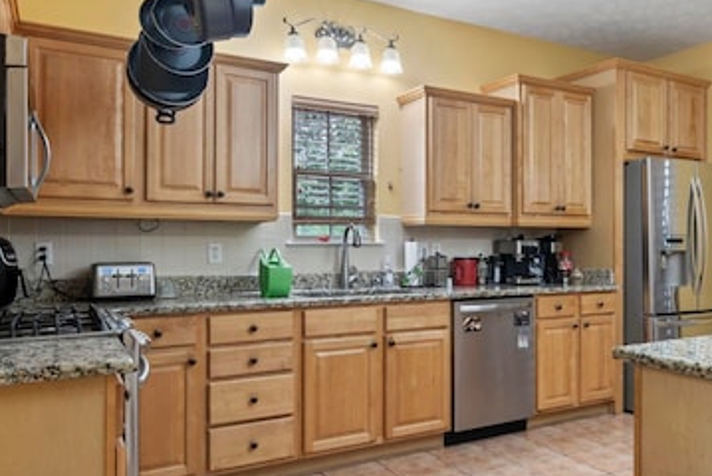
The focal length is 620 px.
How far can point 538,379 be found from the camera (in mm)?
3764

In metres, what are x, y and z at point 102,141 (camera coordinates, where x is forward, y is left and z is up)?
(3.09, 1.18, 0.45)

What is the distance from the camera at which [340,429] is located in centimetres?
324

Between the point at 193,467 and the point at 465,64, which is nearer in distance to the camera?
the point at 193,467

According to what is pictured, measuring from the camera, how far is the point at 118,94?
3111 mm

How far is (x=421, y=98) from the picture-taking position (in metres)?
3.93

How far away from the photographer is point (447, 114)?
3922 mm

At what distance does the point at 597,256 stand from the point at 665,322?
0.63 m

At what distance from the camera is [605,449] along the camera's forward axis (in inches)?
135

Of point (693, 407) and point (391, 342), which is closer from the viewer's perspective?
point (693, 407)

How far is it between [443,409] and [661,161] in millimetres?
2227

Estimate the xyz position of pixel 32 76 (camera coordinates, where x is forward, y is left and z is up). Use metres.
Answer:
(2.98, 1.43, 0.72)

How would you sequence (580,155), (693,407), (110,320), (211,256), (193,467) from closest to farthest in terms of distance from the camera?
1. (693,407)
2. (110,320)
3. (193,467)
4. (211,256)
5. (580,155)

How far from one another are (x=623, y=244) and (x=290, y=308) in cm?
240

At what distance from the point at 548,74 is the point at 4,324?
4013mm

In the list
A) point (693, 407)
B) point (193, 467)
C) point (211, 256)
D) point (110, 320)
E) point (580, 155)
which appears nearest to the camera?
point (693, 407)

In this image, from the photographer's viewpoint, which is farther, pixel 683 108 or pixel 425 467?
pixel 683 108

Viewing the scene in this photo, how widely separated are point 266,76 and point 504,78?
1848 mm

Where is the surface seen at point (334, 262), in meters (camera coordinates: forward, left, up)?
(3.92, 0.12, -0.16)

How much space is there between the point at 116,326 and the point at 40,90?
1.42m

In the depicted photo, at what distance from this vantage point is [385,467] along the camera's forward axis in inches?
130

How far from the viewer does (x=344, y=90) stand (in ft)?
13.1

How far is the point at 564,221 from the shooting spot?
4236 mm
